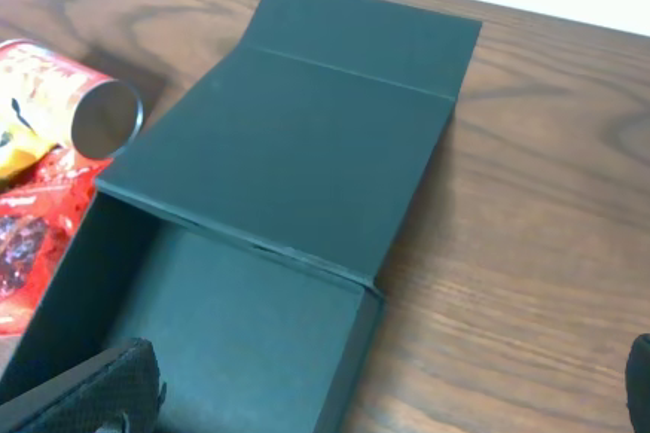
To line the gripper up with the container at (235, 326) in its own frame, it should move 11.3 centimeters left and 16.6 centimeters down.
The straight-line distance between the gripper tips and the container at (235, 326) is 29.4 centimeters.
